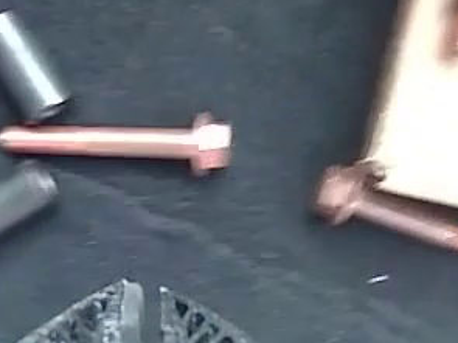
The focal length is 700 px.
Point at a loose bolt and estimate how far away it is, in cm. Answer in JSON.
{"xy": [115, 140], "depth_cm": 23.4}
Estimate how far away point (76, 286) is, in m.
0.252
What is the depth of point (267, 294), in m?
0.248
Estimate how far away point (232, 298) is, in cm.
24.9
